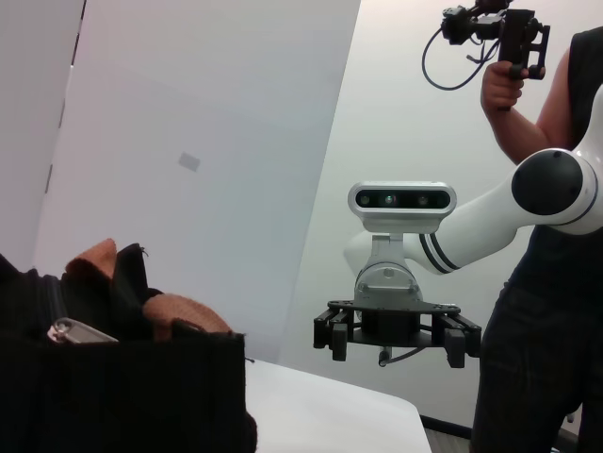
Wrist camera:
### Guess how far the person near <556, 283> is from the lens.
Its depth is about 106.9 cm.

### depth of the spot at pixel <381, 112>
221.7 cm.

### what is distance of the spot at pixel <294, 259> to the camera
It's 91.1 cm away.

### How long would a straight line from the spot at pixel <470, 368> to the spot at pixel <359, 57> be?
I'd say 149.2 cm.

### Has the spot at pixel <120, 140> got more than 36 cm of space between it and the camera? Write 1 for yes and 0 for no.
1

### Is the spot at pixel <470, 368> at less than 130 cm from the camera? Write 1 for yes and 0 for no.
0

